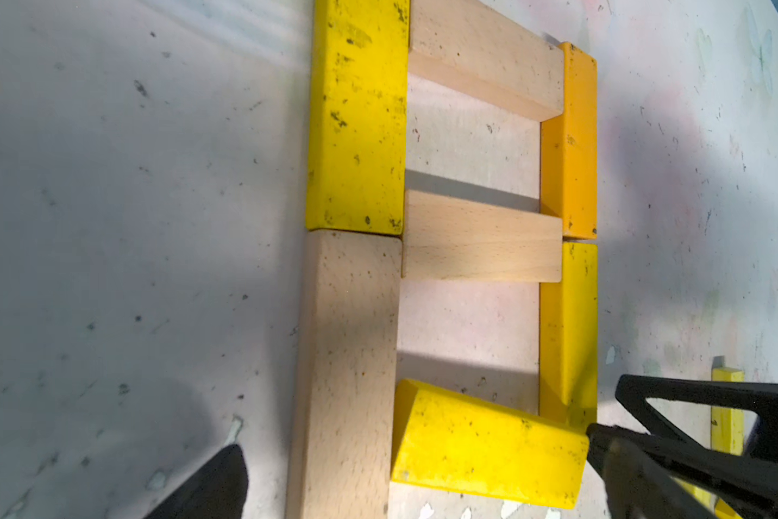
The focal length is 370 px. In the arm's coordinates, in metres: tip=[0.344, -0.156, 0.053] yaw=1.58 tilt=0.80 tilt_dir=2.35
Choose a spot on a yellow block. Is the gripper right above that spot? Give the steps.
Yellow block: at (359, 66)
Going straight down, the gripper lands at: (378, 415)
Error right in the picture ≈ -0.007 m
Error up in the picture ≈ 0.104 m
Picture right, in the arm's axes = (cos(yaw), sin(yaw)) = (cos(1.58), sin(1.58)) = (-0.009, 1.000)
Picture up, in the arm's axes = (-sin(yaw), cos(yaw)) = (-1.000, -0.009)
Move = error right · picture right + error up · picture up = -0.007 · (-0.009, 1.000) + 0.104 · (-1.000, -0.009) = (-0.104, -0.008) m
Target = tip + move = (0.344, -0.156) + (-0.104, -0.008) = (0.240, -0.164) m
Distance to move = √((-0.104)² + (-0.008)²) = 0.104 m
Lined up (within 0.02 m)? 0.104 ≥ 0.02, so no
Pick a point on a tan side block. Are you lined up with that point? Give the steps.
Tan side block: at (352, 263)
Going straight down, the gripper lands at: (378, 415)
Error right in the picture ≈ -0.009 m
Error up in the picture ≈ 0.045 m
Picture right, in the arm's axes = (cos(yaw), sin(yaw)) = (cos(1.58), sin(1.58)) = (-0.009, 1.000)
Picture up, in the arm's axes = (-sin(yaw), cos(yaw)) = (-1.000, -0.009)
Move = error right · picture right + error up · picture up = -0.009 · (-0.009, 1.000) + 0.045 · (-1.000, -0.009) = (-0.045, -0.009) m
Target = tip + move = (0.344, -0.156) + (-0.045, -0.009) = (0.299, -0.165) m
Distance to move = √((-0.045)² + (-0.009)²) = 0.046 m
Lined up (within 0.02 m)? 0.046 ≥ 0.02, so no
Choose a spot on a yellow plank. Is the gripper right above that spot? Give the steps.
Yellow plank: at (569, 296)
Going straight down, the gripper lands at: (378, 415)
Error right in the picture ≈ 0.105 m
Error up in the picture ≈ 0.029 m
Picture right, in the arm's axes = (cos(yaw), sin(yaw)) = (cos(1.58), sin(1.58)) = (-0.009, 1.000)
Picture up, in the arm's axes = (-sin(yaw), cos(yaw)) = (-1.000, -0.009)
Move = error right · picture right + error up · picture up = 0.105 · (-0.009, 1.000) + 0.029 · (-1.000, -0.009) = (-0.030, 0.105) m
Target = tip + move = (0.344, -0.156) + (-0.030, 0.105) = (0.314, -0.051) m
Distance to move = √((-0.030)² + 0.105²) = 0.109 m
Lined up (within 0.02 m)? 0.109 ≥ 0.02, so no
